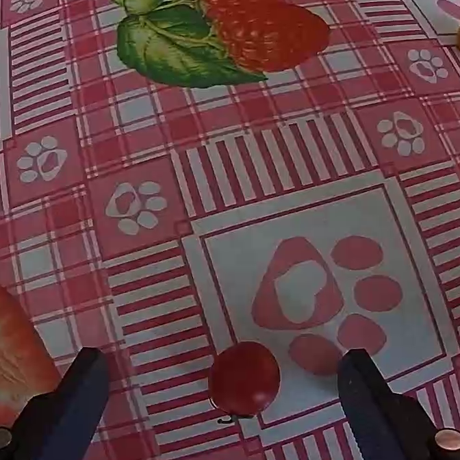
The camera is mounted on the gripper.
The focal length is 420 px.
In this gripper camera view, is the red tomato at pixel (244, 378) narrow enough to fit between fingers that open to 0.009 m? Answer in JSON. Answer: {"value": false}
Which way, left or right, should the red tomato at pixel (244, 378) be dragged across the image to reach the cloth at pixel (150, 134)? Answer in JSON. Answer: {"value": "left"}
To reach the cloth at pixel (150, 134) in this image, which way should the red tomato at pixel (244, 378) go vertically? Answer in JSON. Answer: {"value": "up"}
